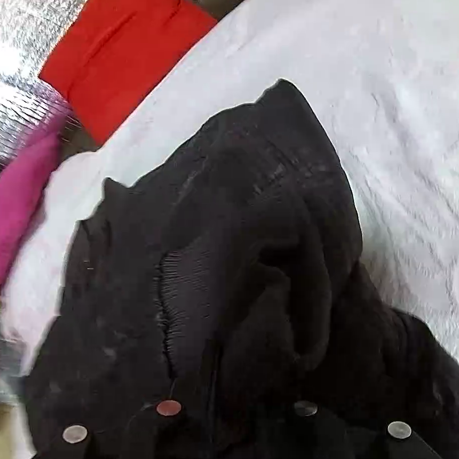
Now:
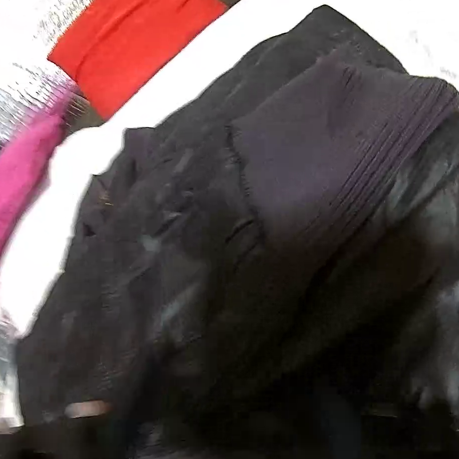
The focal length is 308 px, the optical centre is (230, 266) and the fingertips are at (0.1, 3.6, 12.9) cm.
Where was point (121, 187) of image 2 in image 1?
[99, 250]
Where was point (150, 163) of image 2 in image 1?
[119, 239]
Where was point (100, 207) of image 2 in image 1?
[83, 268]
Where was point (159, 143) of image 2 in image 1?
[127, 212]
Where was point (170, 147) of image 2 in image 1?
[134, 229]
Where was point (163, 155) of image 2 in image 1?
[127, 241]
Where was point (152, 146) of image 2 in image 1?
[124, 212]
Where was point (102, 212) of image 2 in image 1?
[85, 274]
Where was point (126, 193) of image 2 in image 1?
[100, 263]
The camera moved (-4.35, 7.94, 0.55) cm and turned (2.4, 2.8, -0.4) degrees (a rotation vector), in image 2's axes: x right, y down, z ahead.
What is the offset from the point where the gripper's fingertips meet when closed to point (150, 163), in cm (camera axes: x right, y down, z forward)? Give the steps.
Match in image 1: (119, 239)
Lens distortion: small
Corrected for the turn = (119, 239) rotated by (-2.4, -2.8, 0.4) degrees = (102, 251)
Shift in y = 251 - 163 = 88 px
Pixels from centre = 251 - 266 = -15 px
Depth = (focal length × move down - pixels from centre × move ahead) / shift = (308 × 7.94 - (-15) × 0.55) / 88 = (2445.52 - (-8.25)) / 88 = 2453.77 / 88 = 27.9 cm
Right of the camera ≈ -7.8 cm
Down from the camera ≈ -10.0 cm
From the fingertips = (right, down, depth) - fingertips = (-7.8, -10.0, 27.9) - (0.1, 3.6, 12.9) = (-7.9, -13.6, 15.0) cm
Between the fingers? no
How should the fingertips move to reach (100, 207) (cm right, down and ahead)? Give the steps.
Match in image 1: (83, 268)
Lens distortion: noticeable, but triangulation still works here
Corrected for the turn = (83, 268) rotated by (-2.4, -2.8, 0.4) degrees = (64, 280)
Shift in y = 280 - 207 = 73 px
Pixels from centre = 280 - 266 = 14 px
Depth = (focal length × move down - pixels from centre × move ahead) / shift = (308 × 7.94 - 14 × 0.55) / 73 = (2445.52 - 7.7) / 73 = 2437.82 / 73 = 33.4 cm
Right of the camera ≈ -15.3 cm
Down from the camera ≈ -7.0 cm
From the fingertips = (right, down, depth) - fingertips = (-15.3, -7.0, 33.4) - (0.1, 3.6, 12.9) = (-15.4, -10.6, 20.5) cm
Between the fingers? no
